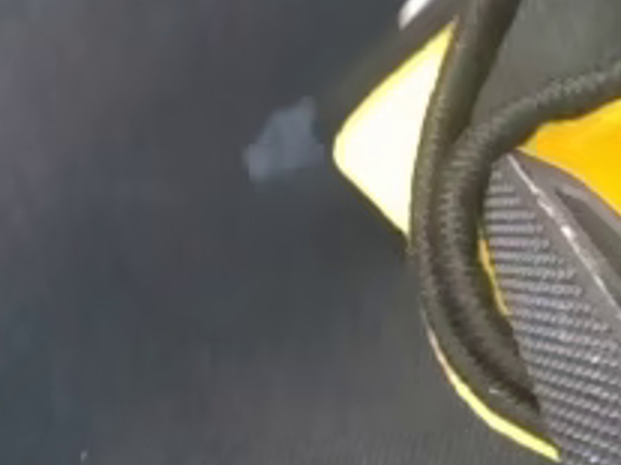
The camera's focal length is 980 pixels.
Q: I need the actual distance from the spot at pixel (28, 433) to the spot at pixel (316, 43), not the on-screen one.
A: 13.9 centimeters.
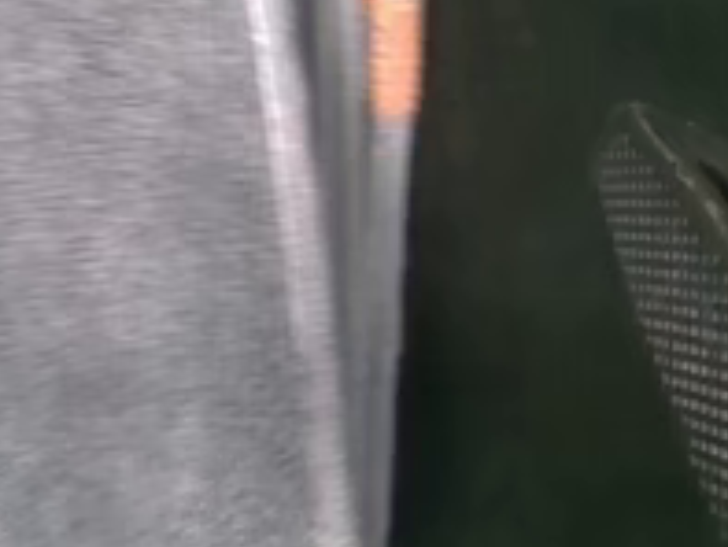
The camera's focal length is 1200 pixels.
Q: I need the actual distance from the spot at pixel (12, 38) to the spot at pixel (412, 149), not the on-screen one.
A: 6.5 centimeters.
